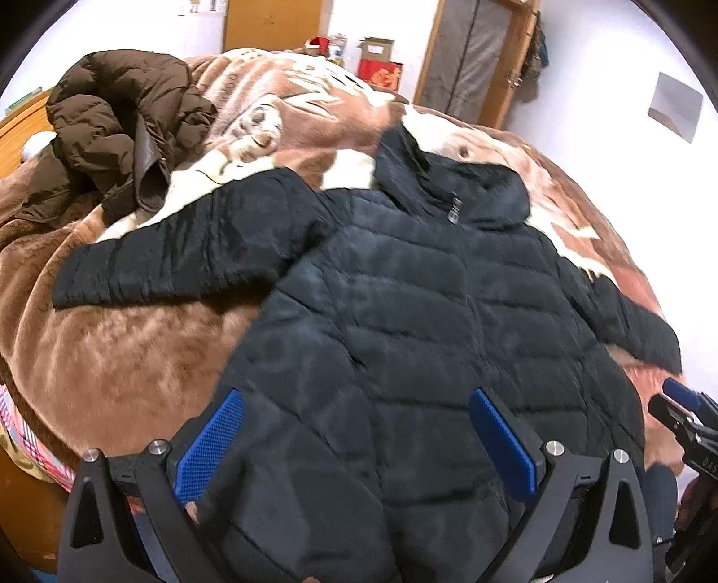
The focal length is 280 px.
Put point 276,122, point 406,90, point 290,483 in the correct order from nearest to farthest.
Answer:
1. point 290,483
2. point 276,122
3. point 406,90

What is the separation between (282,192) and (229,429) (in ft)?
0.941

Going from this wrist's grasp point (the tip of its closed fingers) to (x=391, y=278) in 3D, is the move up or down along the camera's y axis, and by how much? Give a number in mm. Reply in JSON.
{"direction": "up", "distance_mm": 68}

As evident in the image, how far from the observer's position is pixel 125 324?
248mm

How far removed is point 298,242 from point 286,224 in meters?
0.026

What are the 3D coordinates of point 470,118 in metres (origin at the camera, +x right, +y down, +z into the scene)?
(1.340, -2.198, 2.431)

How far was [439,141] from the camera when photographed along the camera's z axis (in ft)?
1.860

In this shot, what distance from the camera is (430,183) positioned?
1.378 feet

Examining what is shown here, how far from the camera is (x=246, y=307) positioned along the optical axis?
0.963 feet

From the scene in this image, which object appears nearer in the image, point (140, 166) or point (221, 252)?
point (221, 252)

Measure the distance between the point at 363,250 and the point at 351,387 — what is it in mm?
178

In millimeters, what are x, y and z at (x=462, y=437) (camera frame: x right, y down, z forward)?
(90, 108, 199)

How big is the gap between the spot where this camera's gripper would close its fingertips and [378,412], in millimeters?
85

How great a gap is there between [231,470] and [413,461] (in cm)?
13.1

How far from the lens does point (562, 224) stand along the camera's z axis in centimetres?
55.7

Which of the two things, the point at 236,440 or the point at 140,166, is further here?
the point at 140,166

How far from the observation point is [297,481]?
143 millimetres

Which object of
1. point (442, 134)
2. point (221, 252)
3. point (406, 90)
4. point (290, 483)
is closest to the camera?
point (290, 483)

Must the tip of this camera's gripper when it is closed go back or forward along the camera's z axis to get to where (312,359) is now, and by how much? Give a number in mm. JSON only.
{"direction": "forward", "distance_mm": 81}

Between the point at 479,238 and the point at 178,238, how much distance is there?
433 mm

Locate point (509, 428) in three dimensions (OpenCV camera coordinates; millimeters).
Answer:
(53, 41, 76)

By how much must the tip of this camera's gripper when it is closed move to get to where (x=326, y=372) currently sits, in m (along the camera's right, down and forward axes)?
(-0.021, 0.015, 0.076)

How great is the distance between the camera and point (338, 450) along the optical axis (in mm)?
170

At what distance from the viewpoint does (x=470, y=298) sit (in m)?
0.325

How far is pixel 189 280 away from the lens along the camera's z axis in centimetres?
27.7

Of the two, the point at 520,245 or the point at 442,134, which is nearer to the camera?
the point at 520,245

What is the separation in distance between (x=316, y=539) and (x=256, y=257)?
0.856 feet
